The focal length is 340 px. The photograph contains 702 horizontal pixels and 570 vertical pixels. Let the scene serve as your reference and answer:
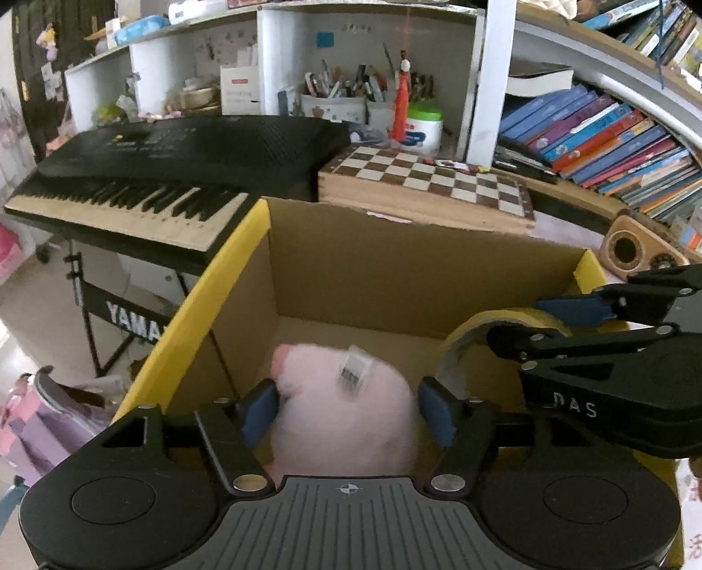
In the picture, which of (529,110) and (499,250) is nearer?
(499,250)

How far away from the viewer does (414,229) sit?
0.217m

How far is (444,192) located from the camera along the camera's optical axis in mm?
402

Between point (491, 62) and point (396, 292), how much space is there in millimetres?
387

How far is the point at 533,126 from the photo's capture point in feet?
1.582

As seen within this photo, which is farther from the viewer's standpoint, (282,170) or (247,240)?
(282,170)

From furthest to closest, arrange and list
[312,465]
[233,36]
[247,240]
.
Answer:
[233,36] > [247,240] > [312,465]

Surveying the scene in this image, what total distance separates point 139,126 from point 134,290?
83.8 centimetres

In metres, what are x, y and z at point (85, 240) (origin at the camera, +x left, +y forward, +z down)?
(0.443, 0.434, -0.081)

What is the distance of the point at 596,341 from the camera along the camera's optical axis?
0.332 ft

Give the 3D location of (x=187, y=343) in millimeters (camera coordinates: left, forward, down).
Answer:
(76, 143, 27)

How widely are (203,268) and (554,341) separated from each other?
0.353 meters

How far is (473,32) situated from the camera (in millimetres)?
540

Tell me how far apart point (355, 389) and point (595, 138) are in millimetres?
620

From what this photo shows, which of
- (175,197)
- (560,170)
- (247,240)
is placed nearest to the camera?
(247,240)

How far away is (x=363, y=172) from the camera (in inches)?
17.06

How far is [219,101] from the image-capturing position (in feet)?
2.328

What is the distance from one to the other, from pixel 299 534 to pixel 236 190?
18.10 inches

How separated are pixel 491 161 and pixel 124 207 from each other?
584 millimetres

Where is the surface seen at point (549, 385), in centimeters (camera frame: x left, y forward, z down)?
(-7.1, 10.1, 3.5)

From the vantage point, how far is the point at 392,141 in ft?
1.882

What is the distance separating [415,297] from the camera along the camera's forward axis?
9.96 inches

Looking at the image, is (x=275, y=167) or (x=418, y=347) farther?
(x=275, y=167)
